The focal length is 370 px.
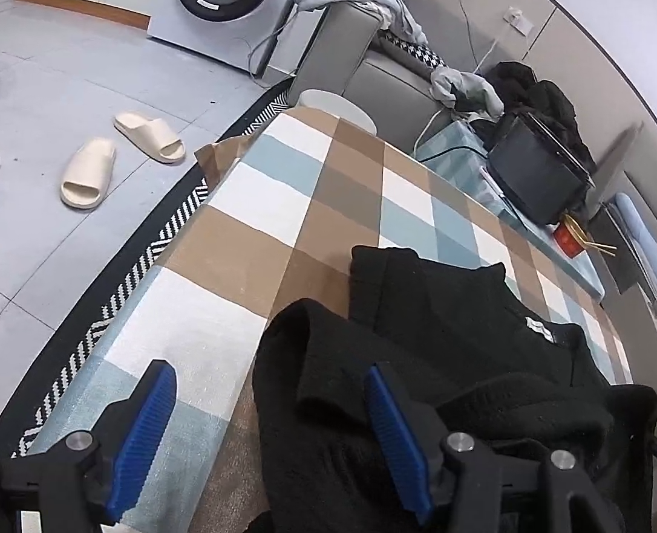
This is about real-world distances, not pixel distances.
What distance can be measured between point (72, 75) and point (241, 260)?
143.3 centimetres

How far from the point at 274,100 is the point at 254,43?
316mm

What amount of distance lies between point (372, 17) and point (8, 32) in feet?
5.794

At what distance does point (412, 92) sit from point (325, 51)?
370mm

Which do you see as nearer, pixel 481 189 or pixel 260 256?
pixel 260 256

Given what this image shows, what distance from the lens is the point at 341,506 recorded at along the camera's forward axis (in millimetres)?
128

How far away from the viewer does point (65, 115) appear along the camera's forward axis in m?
0.917

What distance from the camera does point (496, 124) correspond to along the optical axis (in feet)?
4.137

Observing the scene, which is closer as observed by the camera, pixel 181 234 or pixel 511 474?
pixel 511 474

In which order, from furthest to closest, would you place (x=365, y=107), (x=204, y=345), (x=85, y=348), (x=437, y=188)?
(x=365, y=107) > (x=85, y=348) > (x=437, y=188) > (x=204, y=345)

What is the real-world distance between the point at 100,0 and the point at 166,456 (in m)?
2.265

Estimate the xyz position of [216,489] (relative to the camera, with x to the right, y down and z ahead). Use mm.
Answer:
(-50, 108, 150)

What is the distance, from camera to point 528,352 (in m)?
0.333

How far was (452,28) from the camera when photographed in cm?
170.9

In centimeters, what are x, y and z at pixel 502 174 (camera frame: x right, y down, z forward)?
(49.0, -25.2, 93.5)

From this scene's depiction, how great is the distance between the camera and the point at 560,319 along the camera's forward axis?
0.442 meters

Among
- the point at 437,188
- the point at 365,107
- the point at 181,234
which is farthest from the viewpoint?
the point at 365,107

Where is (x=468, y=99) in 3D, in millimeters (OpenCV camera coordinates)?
(594, -674, 1344)

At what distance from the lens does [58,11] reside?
1372mm

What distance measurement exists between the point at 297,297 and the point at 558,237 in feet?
3.515

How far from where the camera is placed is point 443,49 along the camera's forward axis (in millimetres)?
1765

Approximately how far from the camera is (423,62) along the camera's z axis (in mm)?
1381

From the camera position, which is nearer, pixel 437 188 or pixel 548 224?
pixel 437 188
